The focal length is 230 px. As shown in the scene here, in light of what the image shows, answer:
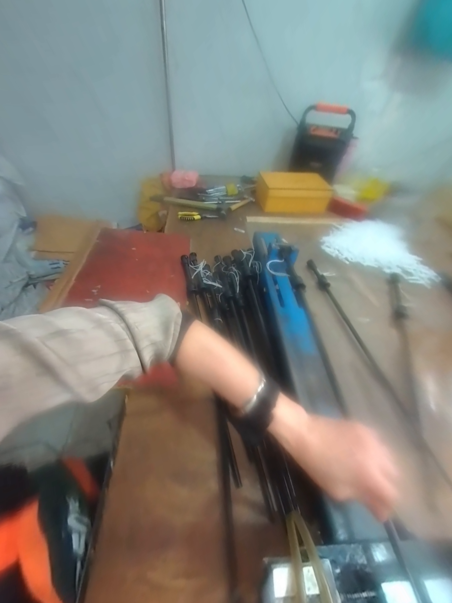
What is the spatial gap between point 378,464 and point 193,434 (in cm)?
27.4

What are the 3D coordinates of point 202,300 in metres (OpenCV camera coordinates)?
(-0.062, -0.003, 0.618)

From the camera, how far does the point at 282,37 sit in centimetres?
105.3

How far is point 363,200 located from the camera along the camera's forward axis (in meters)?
1.05

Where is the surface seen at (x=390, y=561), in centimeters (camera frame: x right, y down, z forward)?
(17.6, 27.8, 24.7)

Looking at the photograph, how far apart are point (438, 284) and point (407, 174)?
980 millimetres

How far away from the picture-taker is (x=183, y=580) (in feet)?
0.96

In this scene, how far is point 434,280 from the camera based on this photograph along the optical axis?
72.2 centimetres

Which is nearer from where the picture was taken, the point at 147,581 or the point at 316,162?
the point at 147,581

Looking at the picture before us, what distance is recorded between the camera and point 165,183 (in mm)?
1178

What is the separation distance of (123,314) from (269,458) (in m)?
0.34

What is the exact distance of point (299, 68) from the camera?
123.5cm

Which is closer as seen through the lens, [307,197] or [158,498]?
[158,498]

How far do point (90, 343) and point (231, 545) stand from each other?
0.34 metres

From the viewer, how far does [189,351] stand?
10.43 inches

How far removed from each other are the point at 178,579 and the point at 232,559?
0.235ft

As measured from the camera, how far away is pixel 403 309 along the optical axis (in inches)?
25.53

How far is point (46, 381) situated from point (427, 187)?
183.6 cm

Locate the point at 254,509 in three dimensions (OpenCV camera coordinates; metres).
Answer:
(0.042, 0.311, 0.345)

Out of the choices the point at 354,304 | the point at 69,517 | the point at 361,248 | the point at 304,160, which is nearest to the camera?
the point at 69,517

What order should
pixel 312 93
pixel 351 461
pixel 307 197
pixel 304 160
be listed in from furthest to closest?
pixel 312 93
pixel 304 160
pixel 307 197
pixel 351 461

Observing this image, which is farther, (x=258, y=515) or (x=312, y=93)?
(x=312, y=93)

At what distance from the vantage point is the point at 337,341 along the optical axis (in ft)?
1.88
